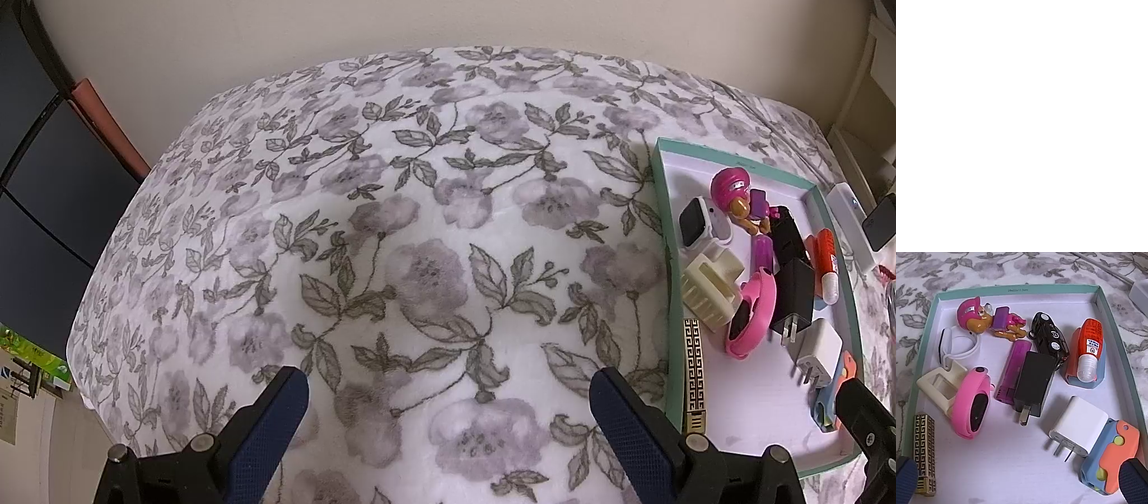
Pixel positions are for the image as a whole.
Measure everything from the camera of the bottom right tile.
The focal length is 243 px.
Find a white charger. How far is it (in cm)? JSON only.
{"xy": [1077, 425], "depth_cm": 21.3}
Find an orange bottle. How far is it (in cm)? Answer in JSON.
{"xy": [1089, 346], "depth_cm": 23.8}
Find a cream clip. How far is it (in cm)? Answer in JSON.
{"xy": [939, 388], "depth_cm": 23.9}
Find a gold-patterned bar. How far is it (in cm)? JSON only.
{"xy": [925, 453], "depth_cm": 21.3}
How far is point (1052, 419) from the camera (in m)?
0.247
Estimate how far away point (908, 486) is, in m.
0.093
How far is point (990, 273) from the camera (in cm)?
37.2
